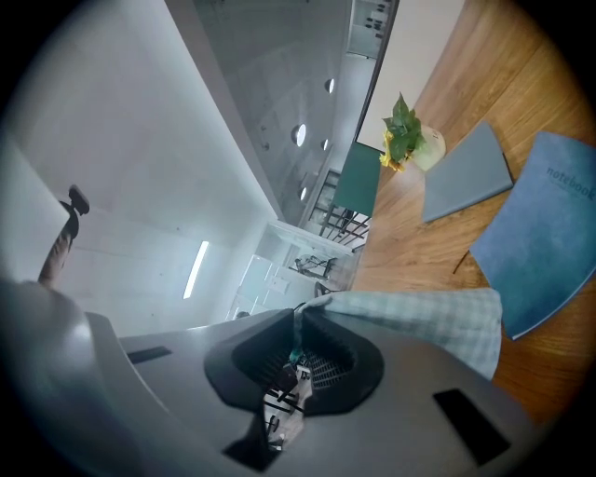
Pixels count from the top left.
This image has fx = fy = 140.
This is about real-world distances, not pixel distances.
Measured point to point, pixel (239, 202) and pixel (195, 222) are 1.18m apart.
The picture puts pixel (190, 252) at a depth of 2.56m.
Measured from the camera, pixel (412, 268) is 0.27m away.
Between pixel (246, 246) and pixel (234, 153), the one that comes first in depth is pixel (234, 153).
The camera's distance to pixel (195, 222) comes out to 2.53m.
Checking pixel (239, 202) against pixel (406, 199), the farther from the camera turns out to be pixel (239, 202).
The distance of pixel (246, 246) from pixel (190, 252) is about 1.31m.
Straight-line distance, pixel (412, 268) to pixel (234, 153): 2.02m.
